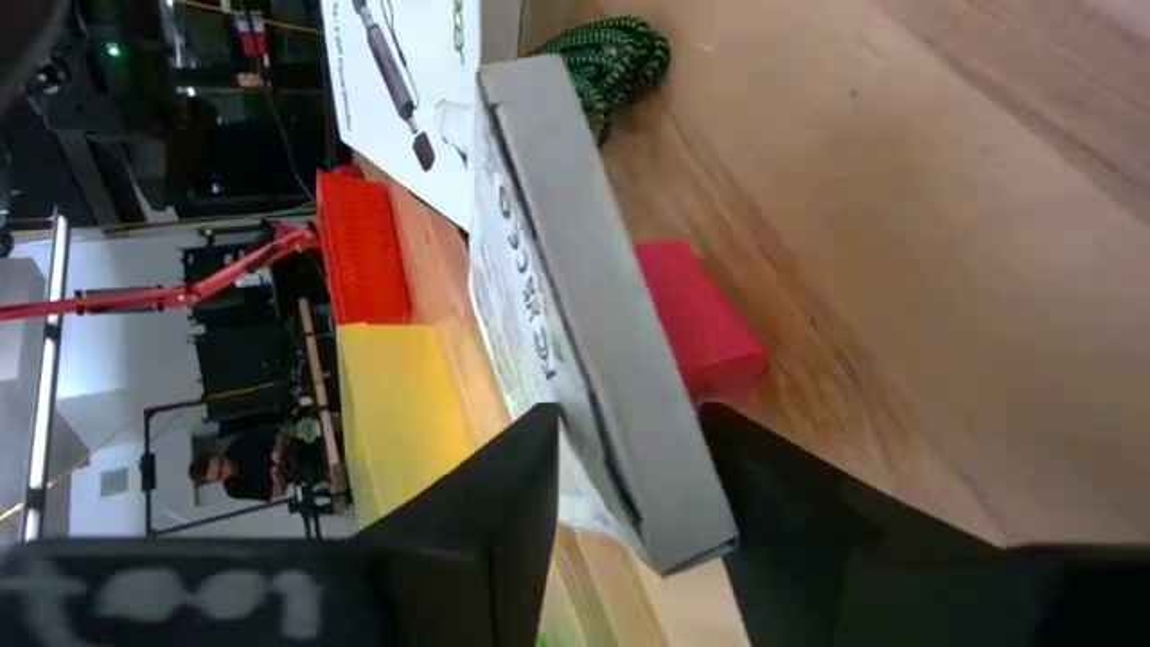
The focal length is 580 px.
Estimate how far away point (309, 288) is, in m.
4.124
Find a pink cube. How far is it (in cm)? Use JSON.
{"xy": [699, 324], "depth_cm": 13.1}
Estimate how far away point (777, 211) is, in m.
0.127
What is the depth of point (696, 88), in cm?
14.3
